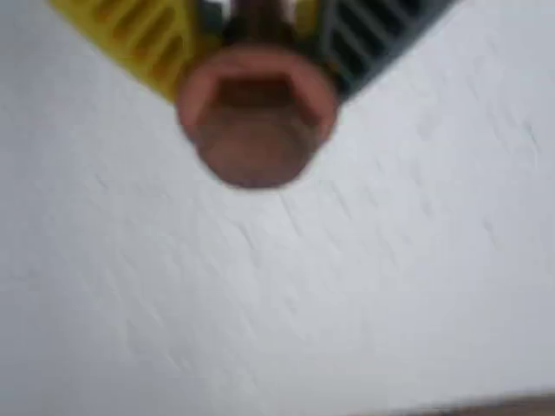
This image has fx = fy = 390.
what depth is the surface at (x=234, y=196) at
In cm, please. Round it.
Roughly 28cm from the viewpoint.
